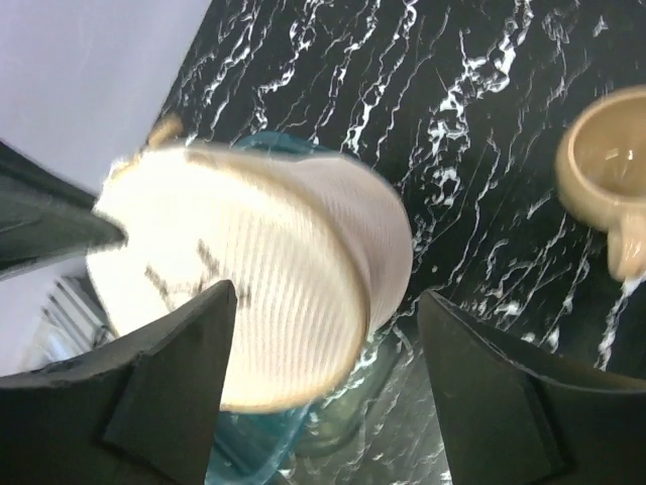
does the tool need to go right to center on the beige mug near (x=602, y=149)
yep
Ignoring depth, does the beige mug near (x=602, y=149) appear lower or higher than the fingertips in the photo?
higher
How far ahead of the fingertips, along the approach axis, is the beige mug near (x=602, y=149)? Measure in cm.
roughly 18.7 cm
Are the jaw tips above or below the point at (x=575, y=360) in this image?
above
